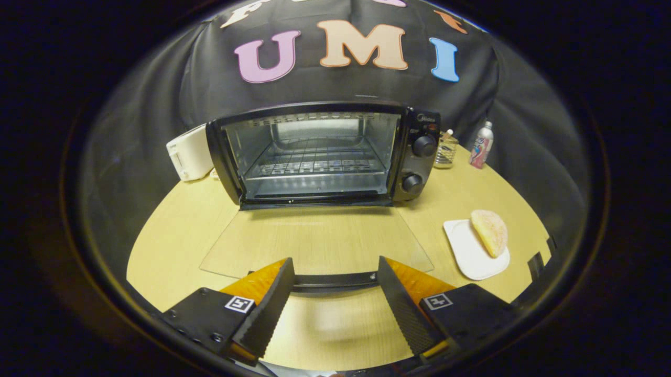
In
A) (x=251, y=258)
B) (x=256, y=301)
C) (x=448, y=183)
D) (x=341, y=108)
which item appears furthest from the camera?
(x=448, y=183)

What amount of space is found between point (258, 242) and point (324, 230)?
0.353 ft

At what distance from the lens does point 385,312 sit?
154mm

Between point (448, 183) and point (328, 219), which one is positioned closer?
point (328, 219)

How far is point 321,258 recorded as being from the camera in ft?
0.723

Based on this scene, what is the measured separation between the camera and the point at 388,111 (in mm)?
183

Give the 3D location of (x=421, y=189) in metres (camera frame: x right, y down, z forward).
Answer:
(0.133, -0.011, 0.258)

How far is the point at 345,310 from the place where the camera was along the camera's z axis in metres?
0.159

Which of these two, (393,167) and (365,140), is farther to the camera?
(365,140)

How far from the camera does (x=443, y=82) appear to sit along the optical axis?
1.572 ft

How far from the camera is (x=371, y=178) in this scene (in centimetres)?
28.1

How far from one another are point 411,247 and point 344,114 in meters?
0.230

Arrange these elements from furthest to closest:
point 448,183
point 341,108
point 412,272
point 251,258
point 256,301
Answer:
1. point 448,183
2. point 251,258
3. point 341,108
4. point 412,272
5. point 256,301

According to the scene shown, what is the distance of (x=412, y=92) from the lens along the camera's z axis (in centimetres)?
54.0

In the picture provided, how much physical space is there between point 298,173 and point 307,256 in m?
0.152

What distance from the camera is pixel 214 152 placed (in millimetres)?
189

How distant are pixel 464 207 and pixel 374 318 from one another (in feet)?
1.035

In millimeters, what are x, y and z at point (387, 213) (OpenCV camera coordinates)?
(83, 36, 289)

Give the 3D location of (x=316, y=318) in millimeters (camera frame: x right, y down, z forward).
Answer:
(-27, 165, 150)

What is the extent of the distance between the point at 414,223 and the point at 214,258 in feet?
1.128

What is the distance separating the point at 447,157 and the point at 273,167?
46.9 cm

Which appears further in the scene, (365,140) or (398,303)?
(365,140)

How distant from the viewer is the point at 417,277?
0.099 metres
